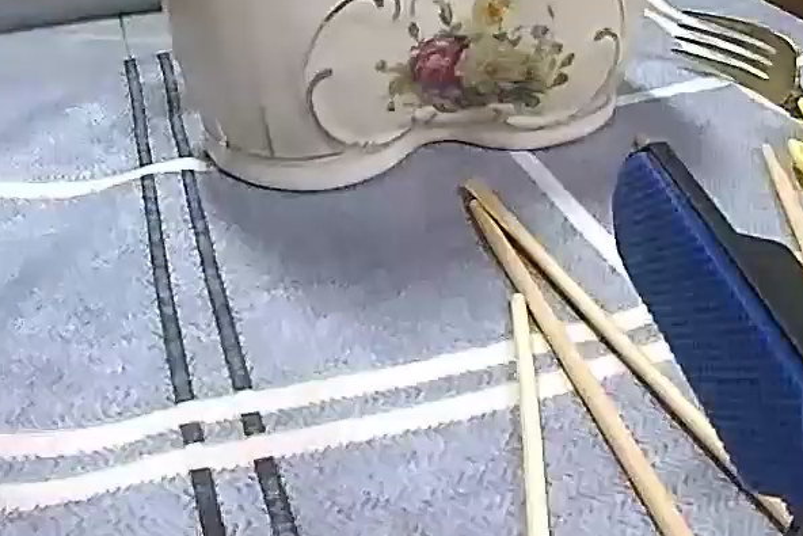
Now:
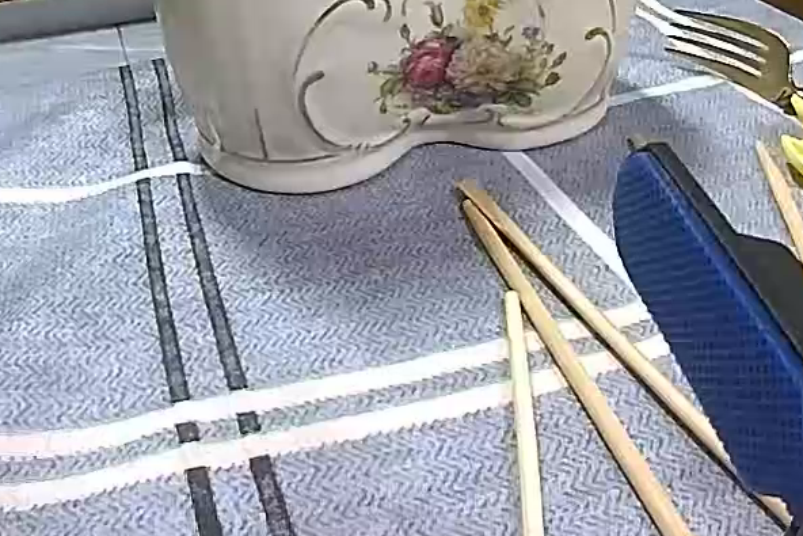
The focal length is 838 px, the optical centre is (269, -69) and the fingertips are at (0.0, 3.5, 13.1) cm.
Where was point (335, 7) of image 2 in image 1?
[344, 4]
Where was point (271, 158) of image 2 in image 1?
[277, 155]
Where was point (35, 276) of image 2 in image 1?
[39, 272]
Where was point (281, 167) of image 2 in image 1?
[287, 165]
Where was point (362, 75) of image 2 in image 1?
[370, 73]
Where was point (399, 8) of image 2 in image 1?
[408, 6]
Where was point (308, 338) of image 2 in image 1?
[313, 338]
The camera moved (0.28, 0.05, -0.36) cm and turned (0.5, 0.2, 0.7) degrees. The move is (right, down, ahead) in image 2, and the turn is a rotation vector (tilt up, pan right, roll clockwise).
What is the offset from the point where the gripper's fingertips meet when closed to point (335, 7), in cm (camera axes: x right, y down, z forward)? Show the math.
Match in image 1: (344, 4)
Lens distortion: small
Without the rotation = (344, 4) rotated by (-0.5, -0.2, -0.7) degrees = (342, 10)
Shift in x = 342 - 335 = 7 px, too small to triangulate
Depth by eye: about 24.3 cm
Right of the camera = (x - centre x) * depth / focal length = (335 - 269) * 24.3 / 838 = 1.9 cm
Down from the camera = (y - centre y) * depth / focal length = (7 - (-69)) * 24.3 / 838 = 2.2 cm
From the fingertips = (right, down, depth) - fingertips = (1.9, 2.2, 24.3) - (0.0, 3.5, 13.1) = (1.9, -1.3, 11.2) cm
Between the fingers? no
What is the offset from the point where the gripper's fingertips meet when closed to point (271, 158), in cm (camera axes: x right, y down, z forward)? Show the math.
Match in image 1: (277, 155)
Lens distortion: too large to triangulate
Depth by eye: about 26.7 cm
Right of the camera: about 0.1 cm
Down from the camera: about 7.4 cm
From the fingertips = (right, down, depth) - fingertips = (0.1, 7.4, 26.7) - (0.0, 3.5, 13.1) = (0.1, 3.9, 13.6) cm
Between the fingers? no
